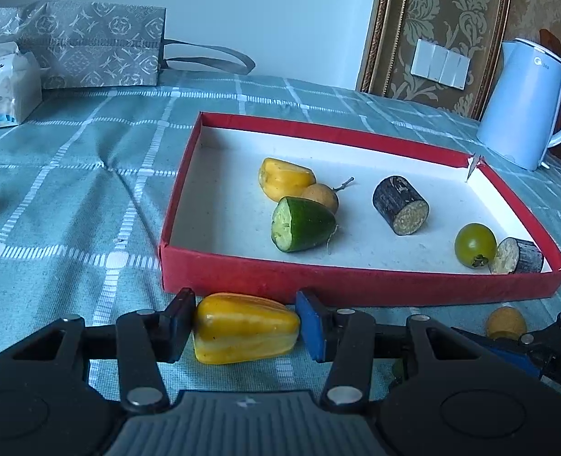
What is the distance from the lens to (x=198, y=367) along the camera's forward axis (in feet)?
0.458

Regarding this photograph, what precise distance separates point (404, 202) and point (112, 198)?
8.31 inches

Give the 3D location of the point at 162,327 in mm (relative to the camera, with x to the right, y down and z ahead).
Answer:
(-36, 31, 97)

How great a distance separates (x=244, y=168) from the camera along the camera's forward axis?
285 mm

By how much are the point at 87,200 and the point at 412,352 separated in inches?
8.75

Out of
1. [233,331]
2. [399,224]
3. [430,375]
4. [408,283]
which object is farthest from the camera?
[399,224]

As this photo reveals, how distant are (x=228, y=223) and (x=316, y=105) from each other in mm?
330

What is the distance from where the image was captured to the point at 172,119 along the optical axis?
1.167 feet

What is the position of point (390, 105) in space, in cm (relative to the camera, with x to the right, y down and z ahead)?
(21.4, -23.0, 60.0)

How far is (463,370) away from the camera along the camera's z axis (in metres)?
0.066

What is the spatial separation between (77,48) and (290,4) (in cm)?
45.0

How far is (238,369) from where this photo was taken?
14.4cm

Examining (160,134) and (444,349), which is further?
(160,134)

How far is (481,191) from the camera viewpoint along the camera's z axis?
1.112 ft

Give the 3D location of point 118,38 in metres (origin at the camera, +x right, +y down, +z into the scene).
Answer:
(-0.218, -0.262, 0.380)

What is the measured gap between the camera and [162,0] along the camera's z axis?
55.9 cm

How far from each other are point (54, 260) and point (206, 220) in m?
0.103

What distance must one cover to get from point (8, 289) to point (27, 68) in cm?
29.7

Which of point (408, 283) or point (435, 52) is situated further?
point (435, 52)

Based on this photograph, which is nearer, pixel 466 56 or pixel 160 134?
pixel 160 134

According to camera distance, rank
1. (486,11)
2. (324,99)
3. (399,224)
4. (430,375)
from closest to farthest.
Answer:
(430,375)
(399,224)
(324,99)
(486,11)

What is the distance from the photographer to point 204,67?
0.560 meters

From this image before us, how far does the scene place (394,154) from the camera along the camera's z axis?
1.112 ft
